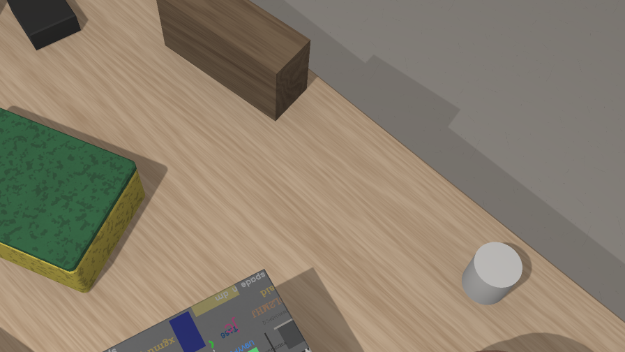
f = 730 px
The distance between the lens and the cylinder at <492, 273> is 0.403 metres.
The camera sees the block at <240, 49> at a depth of 0.439 metres.
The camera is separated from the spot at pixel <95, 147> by 0.414 metres.
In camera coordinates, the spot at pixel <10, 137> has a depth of 0.414 metres.
